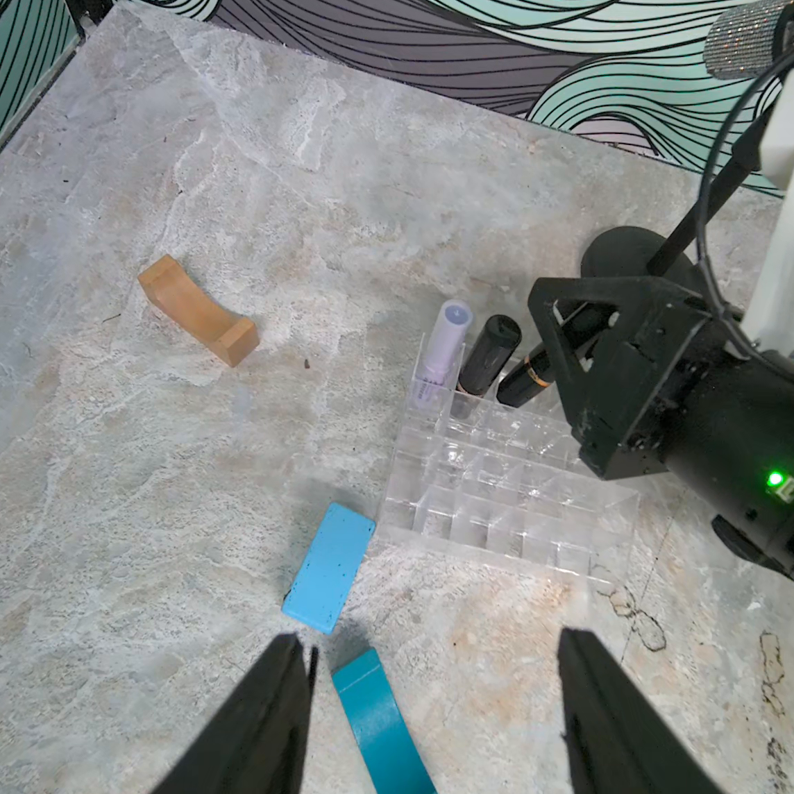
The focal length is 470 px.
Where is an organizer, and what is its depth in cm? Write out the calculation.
Pixel: (497, 499)
Edge pixels: (397, 436), (637, 493)
Apparent span = sqrt((637 - 397)^2 + (493 - 436)^2) = 247 px
Physical span ≈ 17.6 cm
Distance = focal length * physical span / apparent span = 470 * 17.6 / 247 = 33.5 cm
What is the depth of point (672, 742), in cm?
6.5
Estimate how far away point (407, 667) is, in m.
0.260
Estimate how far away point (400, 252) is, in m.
0.380
